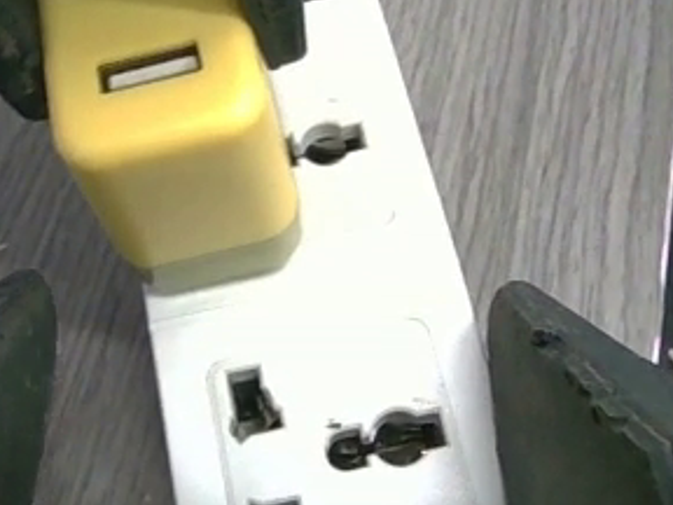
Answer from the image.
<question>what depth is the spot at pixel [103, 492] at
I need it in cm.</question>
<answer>17.3 centimeters</answer>
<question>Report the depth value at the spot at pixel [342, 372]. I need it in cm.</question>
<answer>14.5 centimeters</answer>
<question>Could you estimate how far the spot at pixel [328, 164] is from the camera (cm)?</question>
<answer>16.2 centimeters</answer>
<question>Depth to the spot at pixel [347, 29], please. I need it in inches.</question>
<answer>6.7 inches</answer>
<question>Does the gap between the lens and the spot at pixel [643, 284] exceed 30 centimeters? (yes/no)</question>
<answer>no</answer>
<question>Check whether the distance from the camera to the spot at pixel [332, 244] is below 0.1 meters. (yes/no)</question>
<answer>no</answer>
